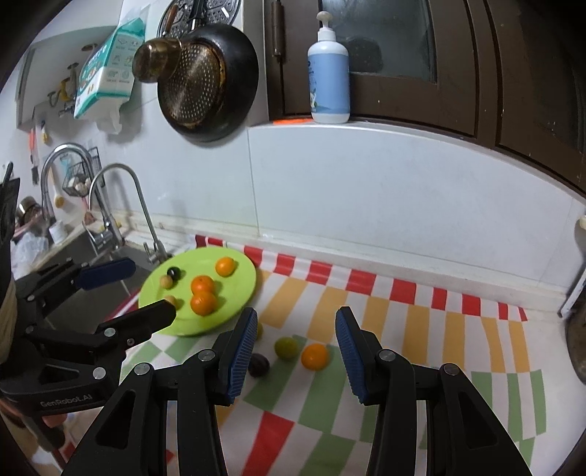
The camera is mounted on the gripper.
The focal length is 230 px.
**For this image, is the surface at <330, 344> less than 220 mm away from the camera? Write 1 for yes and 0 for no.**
0

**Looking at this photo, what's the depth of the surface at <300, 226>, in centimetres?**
38.5 cm

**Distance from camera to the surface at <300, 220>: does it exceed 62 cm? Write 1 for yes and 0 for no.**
0

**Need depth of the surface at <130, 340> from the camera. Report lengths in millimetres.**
89 mm

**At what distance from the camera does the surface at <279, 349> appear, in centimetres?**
25.3 cm

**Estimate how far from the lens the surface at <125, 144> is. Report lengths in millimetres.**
430 mm

